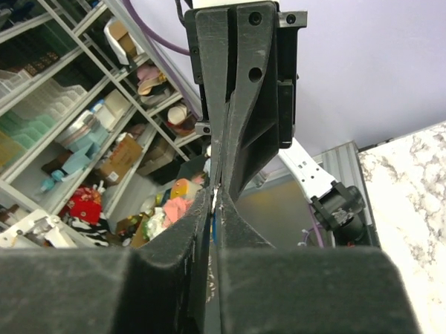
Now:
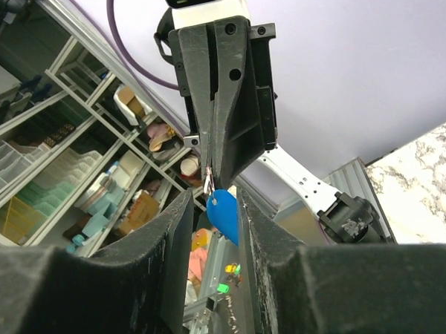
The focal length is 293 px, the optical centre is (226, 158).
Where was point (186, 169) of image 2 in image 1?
[173, 117]
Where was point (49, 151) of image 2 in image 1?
[30, 79]
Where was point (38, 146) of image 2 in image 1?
[17, 73]
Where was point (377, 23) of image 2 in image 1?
[407, 8]
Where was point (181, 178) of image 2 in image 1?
[166, 125]
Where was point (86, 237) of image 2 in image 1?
[66, 174]
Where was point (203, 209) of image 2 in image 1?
[184, 160]
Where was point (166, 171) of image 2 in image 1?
[152, 117]
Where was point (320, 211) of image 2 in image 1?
[314, 196]
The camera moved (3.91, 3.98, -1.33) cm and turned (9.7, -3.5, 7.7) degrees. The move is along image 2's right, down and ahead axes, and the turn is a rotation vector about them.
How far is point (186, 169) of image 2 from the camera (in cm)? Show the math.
Match in image 1: (173, 117)
Lens distortion: small
Corrected for the turn = (173, 117) rotated by (-9.7, 3.5, -7.7) degrees = (190, 173)
Disparity in x = 190 − 186 = 4 px, too small to triangulate
Depth ≈ 268.0 cm
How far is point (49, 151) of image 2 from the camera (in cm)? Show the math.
Match in image 1: (30, 79)
Lens distortion: small
Corrected for the turn = (30, 79) rotated by (-9.7, 3.5, -7.7) degrees = (54, 156)
Disparity in x = 54 − 49 = 5 px, too small to triangulate
Depth ≈ 216.4 cm
